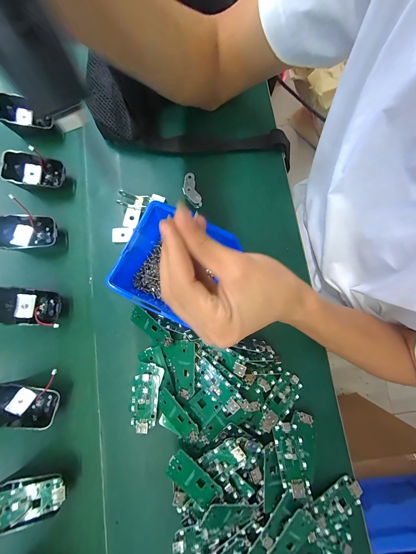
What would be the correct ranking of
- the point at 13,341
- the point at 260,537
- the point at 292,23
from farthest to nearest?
the point at 13,341 > the point at 260,537 > the point at 292,23

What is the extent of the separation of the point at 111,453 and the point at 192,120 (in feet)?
1.499

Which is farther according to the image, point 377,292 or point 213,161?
point 213,161

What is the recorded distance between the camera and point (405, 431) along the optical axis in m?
0.639

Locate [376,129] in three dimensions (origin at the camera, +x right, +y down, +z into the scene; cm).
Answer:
(13.7, -12.0, 17.0)

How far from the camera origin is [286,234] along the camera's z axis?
307mm

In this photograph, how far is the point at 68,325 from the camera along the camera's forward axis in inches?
10.78

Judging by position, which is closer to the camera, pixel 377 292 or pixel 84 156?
pixel 377 292

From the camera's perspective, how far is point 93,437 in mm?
256

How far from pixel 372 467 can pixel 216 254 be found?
734 mm

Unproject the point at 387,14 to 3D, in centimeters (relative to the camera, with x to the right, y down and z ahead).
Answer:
(12.5, -18.2, 14.6)

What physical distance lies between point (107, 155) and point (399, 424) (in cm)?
107.0

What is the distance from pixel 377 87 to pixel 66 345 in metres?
0.410

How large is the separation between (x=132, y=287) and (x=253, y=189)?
0.228 m

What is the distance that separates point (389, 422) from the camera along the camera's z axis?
68.9cm

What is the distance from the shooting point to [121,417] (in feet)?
0.820

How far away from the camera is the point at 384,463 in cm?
52.8

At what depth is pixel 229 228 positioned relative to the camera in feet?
1.068

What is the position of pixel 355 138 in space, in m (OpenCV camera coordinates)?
(0.134, -0.126, 0.191)

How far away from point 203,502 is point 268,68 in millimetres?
490

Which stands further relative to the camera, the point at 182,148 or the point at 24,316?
the point at 182,148

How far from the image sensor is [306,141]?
111.8cm

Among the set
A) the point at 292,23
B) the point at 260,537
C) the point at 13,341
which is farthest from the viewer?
the point at 13,341
